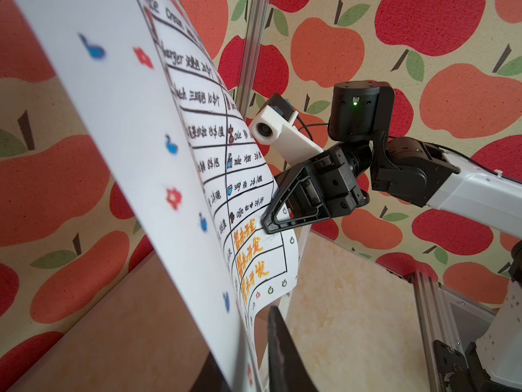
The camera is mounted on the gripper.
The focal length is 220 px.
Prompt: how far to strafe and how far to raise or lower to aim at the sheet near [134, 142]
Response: left 2.6 centimetres, then up 7.5 centimetres

